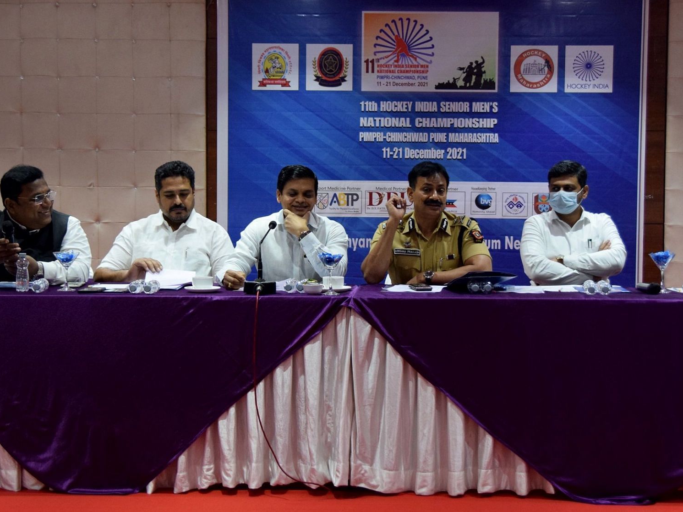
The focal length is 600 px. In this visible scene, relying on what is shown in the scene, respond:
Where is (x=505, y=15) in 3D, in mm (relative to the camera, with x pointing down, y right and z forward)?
(-1589, 1079, 3883)

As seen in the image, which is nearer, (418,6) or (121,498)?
(121,498)

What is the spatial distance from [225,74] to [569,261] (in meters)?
2.56

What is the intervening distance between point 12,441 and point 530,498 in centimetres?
196

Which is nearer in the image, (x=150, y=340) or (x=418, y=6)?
(x=150, y=340)

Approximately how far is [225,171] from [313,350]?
2198 millimetres

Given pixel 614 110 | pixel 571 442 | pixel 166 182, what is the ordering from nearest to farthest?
pixel 571 442
pixel 166 182
pixel 614 110

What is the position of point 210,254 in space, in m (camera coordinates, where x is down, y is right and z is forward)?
(-0.01, -0.70, 3.26)

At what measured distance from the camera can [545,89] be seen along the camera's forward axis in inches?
153

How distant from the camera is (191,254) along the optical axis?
3.21m

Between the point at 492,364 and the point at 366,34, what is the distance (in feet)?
8.55

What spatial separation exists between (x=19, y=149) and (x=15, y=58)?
0.61m

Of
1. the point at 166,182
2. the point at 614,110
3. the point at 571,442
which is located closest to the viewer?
the point at 571,442

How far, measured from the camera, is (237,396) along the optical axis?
2.25 m

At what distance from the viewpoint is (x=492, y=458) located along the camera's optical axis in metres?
2.21

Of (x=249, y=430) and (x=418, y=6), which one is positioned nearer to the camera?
(x=249, y=430)

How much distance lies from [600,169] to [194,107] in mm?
2770

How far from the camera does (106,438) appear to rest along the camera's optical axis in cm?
229

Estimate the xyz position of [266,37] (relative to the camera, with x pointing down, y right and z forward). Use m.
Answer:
(-1.46, -0.49, 4.02)

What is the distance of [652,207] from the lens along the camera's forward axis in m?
3.93

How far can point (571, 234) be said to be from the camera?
3.15 meters

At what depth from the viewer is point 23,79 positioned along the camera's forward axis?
13.9 ft

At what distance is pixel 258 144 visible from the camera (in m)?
4.08
